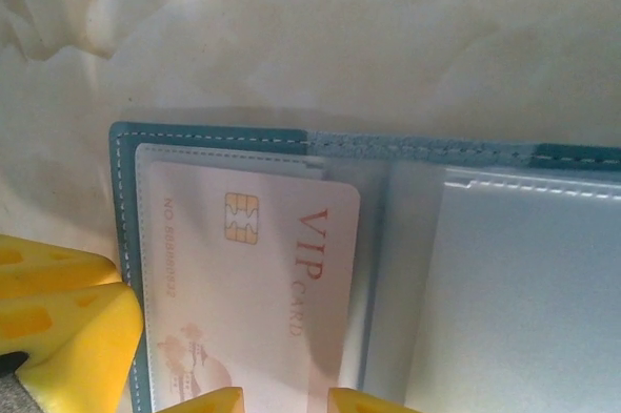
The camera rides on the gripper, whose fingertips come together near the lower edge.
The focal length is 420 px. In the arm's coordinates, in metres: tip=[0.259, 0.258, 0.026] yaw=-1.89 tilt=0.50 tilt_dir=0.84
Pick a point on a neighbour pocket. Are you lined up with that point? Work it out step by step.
Neighbour pocket: pixel (522, 332)
Spot straight below the gripper: (310, 379)
Error right in the image ≈ 0.044 m
Error up in the image ≈ 0.022 m
Image right, in the arm's axes = (cos(yaw), sin(yaw)) = (cos(-1.89), sin(-1.89)) = (-0.314, -0.949)
Image up, in the arm's axes = (-sin(yaw), cos(yaw)) = (0.949, -0.314)
Move = error right · image right + error up · image up = 0.044 · (-0.314, -0.949) + 0.022 · (0.949, -0.314) = (0.007, -0.049) m
Goal = tip + move = (0.259, 0.258) + (0.007, -0.049) = (0.266, 0.209) m
Length of the move = √(0.007² + (-0.049)²) = 0.049 m
Lined up (within 0.02 m)? 0.049 ≥ 0.02, so no
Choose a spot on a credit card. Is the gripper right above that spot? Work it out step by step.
Credit card: pixel (263, 290)
Spot straight below the gripper: (310, 379)
Error right in the image ≈ -0.014 m
Error up in the image ≈ 0.022 m
Image right, in the arm's axes = (cos(yaw), sin(yaw)) = (cos(-1.89), sin(-1.89)) = (-0.314, -0.949)
Image up, in the arm's axes = (-sin(yaw), cos(yaw)) = (0.949, -0.314)
Move = error right · image right + error up · image up = -0.014 · (-0.314, -0.949) + 0.022 · (0.949, -0.314) = (0.025, 0.006) m
Goal = tip + move = (0.259, 0.258) + (0.025, 0.006) = (0.284, 0.264) m
Length of the move = √(0.025² + 0.006²) = 0.026 m
Lined up (within 0.02 m)? 0.026 ≥ 0.02, so no
